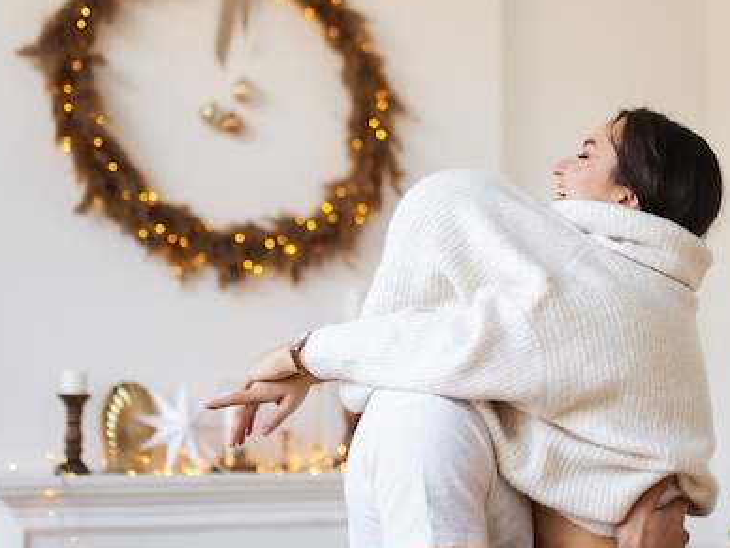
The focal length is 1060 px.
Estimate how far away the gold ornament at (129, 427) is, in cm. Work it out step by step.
Opposite edges: (130, 381), (128, 472)
Physical size ≈ 24.7 cm
Size in pixels = √((130 − 128)² + (472 − 381)²) = 91 px
Distance from the camera = focal length × physical size / size in pixels = 1060 × 24.7 / 91 = 287.7 cm
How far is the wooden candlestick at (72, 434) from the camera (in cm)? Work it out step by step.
Opposite edges: (71, 394), (72, 474)
Physical size ≈ 20.6 cm
Size in pixels = √((72 − 71)² + (474 − 394)²) = 80 px
Distance from the camera = focal length × physical size / size in pixels = 1060 × 20.6 / 80 = 272.9 cm
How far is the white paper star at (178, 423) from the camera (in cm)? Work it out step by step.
Opposite edges: (149, 391), (213, 465)
Physical size ≈ 26.7 cm
Size in pixels = √((213 − 149)² + (465 − 391)²) = 98 px
Distance from the camera = focal length × physical size / size in pixels = 1060 × 26.7 / 98 = 288.8 cm
